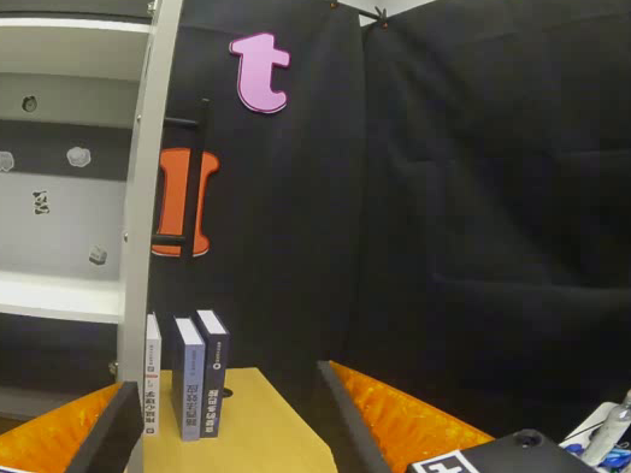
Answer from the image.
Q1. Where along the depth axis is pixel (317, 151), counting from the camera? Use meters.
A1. roughly 1.164 m

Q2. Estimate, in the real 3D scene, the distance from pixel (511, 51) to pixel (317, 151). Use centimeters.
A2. roughly 71.2 cm

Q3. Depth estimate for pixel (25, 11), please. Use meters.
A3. roughly 0.525 m

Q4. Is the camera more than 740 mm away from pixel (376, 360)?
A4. yes

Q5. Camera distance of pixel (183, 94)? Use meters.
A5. roughly 0.940 m

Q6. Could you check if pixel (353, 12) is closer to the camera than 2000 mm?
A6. yes

